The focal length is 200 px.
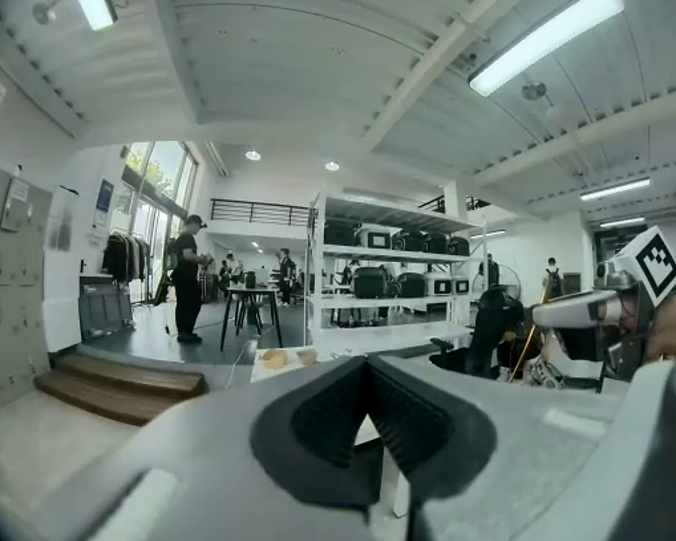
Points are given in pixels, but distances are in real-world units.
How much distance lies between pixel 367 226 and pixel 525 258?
16.641 feet

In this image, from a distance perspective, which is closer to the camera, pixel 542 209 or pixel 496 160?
pixel 496 160

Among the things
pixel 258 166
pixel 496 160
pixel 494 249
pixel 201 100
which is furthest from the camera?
pixel 258 166

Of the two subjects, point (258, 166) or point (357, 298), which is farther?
point (258, 166)

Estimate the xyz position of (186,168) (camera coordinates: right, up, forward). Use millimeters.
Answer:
(-4490, 2864, 4790)

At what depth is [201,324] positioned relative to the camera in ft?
9.70

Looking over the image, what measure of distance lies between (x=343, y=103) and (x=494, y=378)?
2.81 metres

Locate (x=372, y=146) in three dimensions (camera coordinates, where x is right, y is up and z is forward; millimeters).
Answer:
(362, 1385, 1984)

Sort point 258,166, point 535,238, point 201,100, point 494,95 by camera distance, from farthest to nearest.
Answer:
point 258,166 → point 535,238 → point 201,100 → point 494,95

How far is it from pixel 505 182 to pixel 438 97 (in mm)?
2291

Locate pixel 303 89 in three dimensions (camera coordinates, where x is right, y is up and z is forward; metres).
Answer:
(-0.362, 1.626, 1.428)

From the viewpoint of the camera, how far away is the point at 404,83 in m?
1.22

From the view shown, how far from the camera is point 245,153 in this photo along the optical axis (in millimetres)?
5806

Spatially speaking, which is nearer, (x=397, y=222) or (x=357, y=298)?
(x=357, y=298)

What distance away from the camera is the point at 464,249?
1957 millimetres

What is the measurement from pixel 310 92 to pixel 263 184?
6.02 meters

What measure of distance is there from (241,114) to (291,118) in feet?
1.82

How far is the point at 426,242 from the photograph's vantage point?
185.1 cm

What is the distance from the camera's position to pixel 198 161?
5.26 metres

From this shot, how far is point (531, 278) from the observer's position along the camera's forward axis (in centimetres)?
373.4

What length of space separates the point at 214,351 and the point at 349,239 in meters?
1.97

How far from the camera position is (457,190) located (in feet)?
7.95

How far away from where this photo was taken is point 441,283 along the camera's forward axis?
6.156ft
